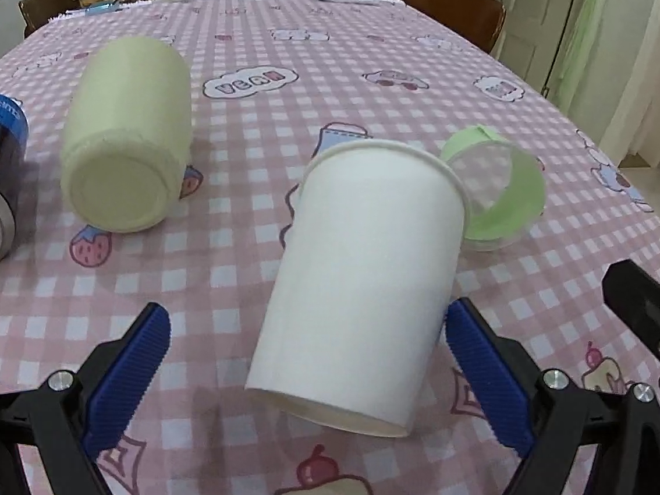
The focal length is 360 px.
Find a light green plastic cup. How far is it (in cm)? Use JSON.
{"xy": [499, 194], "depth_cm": 20.4}
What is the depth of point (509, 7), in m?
1.753
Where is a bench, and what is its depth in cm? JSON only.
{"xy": [456, 10], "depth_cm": 74.3}
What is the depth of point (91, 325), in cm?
13.5
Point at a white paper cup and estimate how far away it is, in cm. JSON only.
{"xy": [362, 282], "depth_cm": 9.9}
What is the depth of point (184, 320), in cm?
14.5
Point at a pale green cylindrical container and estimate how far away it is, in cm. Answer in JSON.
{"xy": [129, 142], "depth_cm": 13.8}
